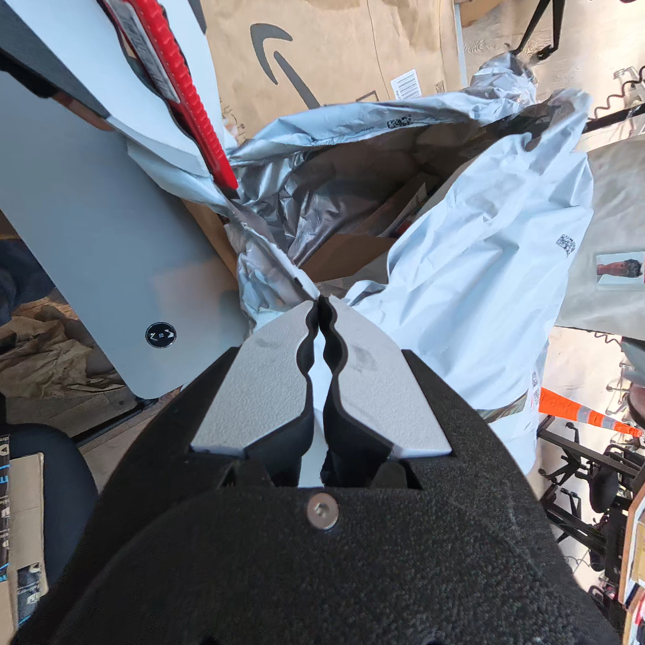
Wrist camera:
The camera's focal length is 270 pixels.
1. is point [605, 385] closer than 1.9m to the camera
No.
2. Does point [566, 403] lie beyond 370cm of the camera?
No.
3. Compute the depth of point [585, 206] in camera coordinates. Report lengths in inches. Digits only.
9.4
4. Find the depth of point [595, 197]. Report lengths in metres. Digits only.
0.384
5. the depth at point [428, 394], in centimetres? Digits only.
7.9
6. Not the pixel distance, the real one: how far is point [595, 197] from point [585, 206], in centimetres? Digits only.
22.7
